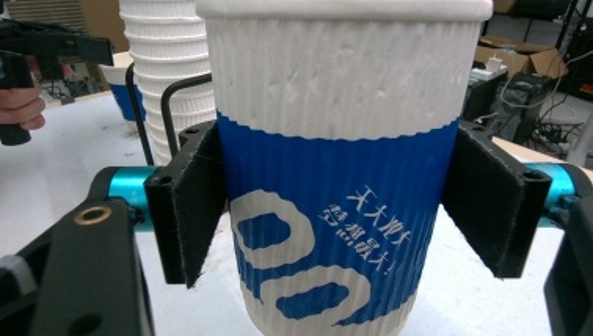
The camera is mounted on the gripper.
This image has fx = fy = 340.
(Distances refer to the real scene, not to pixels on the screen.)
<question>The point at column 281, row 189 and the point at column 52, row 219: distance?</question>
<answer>331 millimeters</answer>
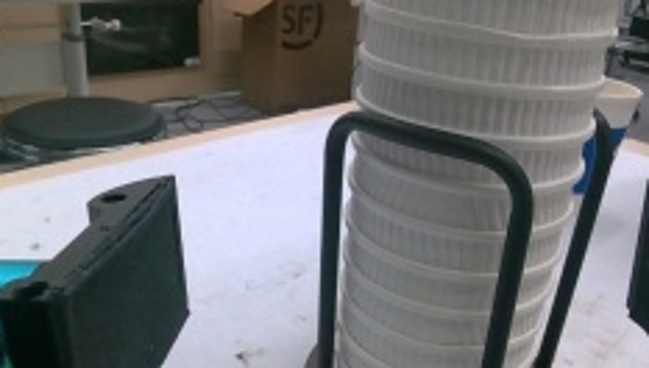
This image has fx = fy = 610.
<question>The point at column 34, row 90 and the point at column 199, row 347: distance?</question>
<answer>1898 millimeters</answer>
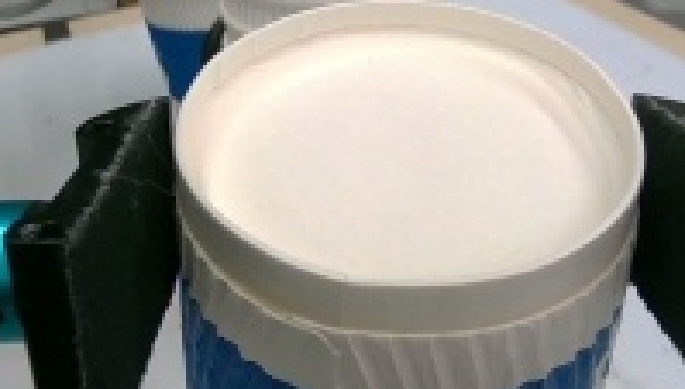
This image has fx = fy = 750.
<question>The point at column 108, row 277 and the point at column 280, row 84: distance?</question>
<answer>35 millimeters</answer>
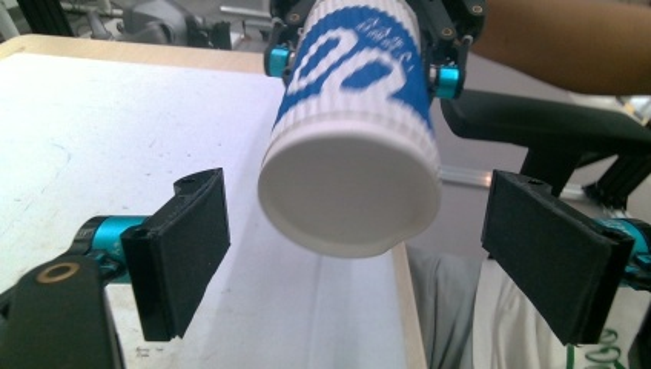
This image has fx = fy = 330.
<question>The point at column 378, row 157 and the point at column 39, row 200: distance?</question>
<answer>315 millimeters</answer>
